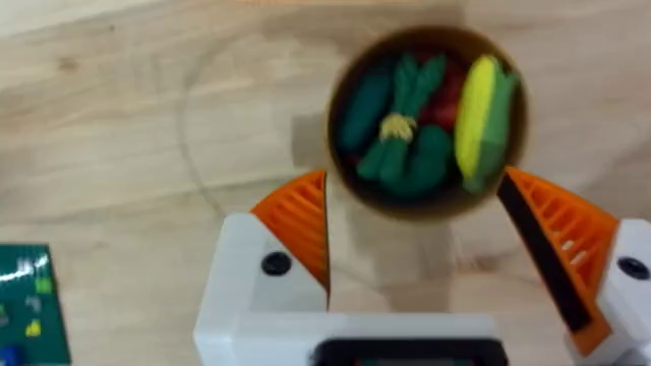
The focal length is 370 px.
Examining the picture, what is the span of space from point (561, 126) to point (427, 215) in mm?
158

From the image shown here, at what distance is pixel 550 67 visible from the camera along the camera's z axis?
325 millimetres

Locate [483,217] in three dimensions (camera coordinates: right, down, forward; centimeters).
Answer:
(15.0, 2.8, 34.4)

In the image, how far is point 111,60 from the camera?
35.4cm

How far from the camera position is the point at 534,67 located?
326 millimetres

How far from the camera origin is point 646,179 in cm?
33.3

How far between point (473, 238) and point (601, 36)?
0.672 ft

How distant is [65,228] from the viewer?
0.39m

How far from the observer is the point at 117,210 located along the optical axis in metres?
0.38

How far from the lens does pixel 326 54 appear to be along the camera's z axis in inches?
13.29

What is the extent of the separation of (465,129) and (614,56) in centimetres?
16.6

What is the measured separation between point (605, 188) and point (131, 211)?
0.46 m

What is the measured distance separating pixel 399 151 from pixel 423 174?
0.03m

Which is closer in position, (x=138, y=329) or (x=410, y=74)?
(x=410, y=74)

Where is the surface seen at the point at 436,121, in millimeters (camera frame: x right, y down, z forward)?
(93, -53, 300)

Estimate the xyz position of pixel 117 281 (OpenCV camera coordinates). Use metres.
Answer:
(-0.217, 0.100, 0.391)

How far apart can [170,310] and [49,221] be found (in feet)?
0.51

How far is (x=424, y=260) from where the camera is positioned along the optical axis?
1.164 feet

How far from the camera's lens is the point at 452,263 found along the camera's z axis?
35.3 centimetres
